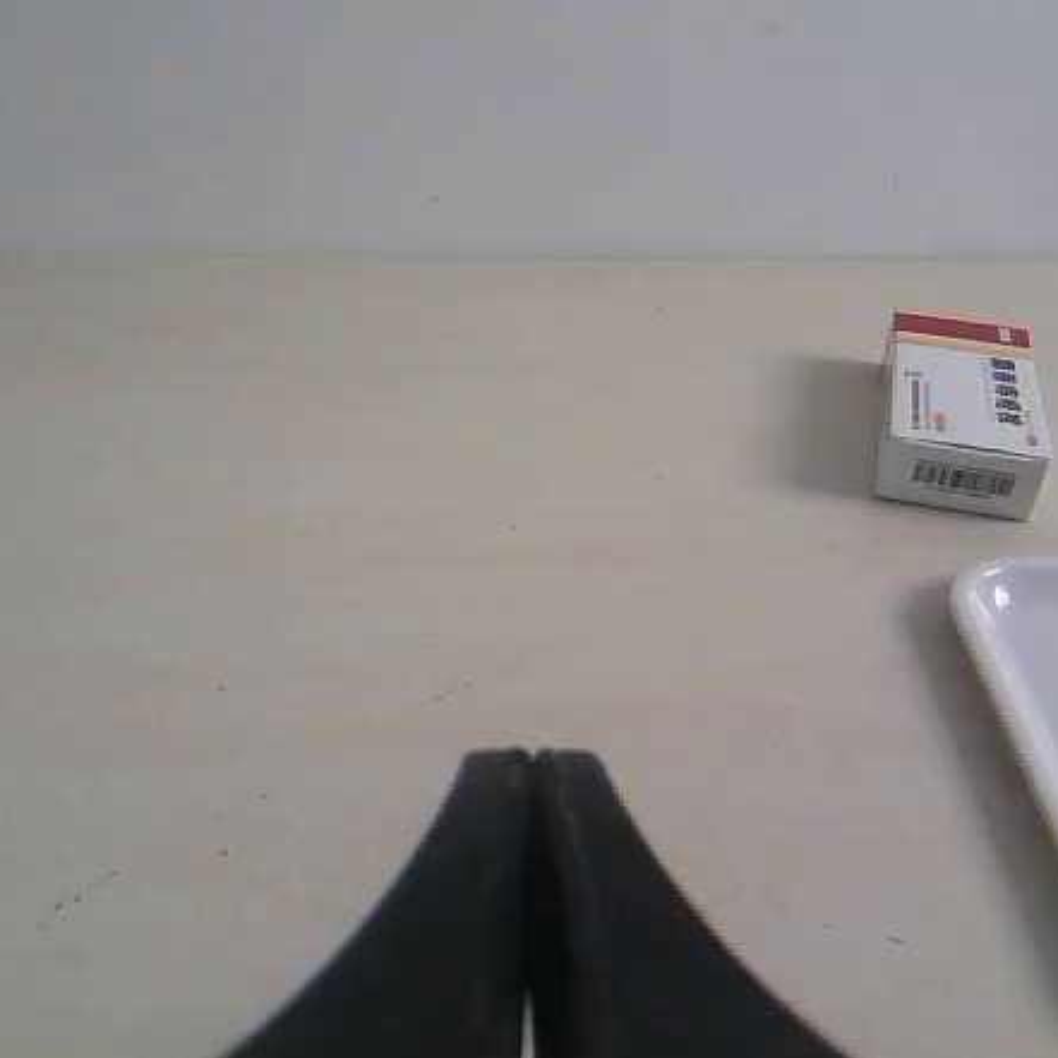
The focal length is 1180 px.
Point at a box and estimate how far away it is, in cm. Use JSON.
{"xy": [960, 413], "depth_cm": 47.0}
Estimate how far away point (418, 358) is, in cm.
57.4
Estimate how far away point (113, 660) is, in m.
0.395
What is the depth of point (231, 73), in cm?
61.6
